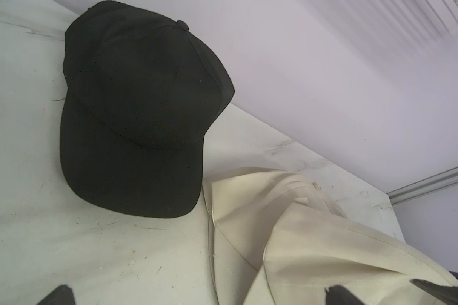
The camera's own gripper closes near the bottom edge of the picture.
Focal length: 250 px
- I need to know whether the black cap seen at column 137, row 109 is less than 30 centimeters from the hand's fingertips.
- yep
